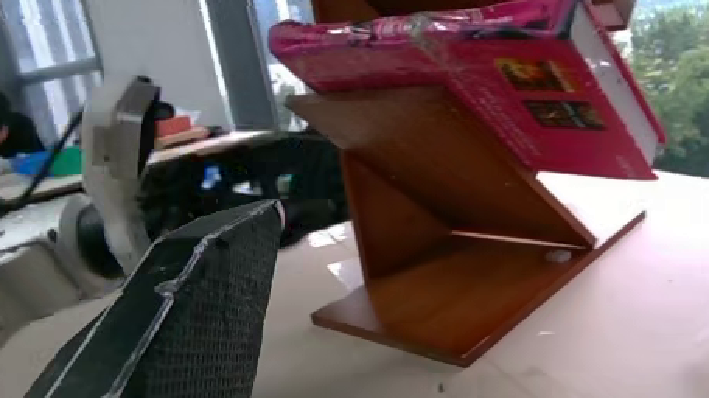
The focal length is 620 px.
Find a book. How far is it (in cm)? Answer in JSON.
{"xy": [530, 62], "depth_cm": 32.4}
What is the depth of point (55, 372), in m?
0.061
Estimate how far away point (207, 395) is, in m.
0.072
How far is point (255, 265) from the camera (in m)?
0.090
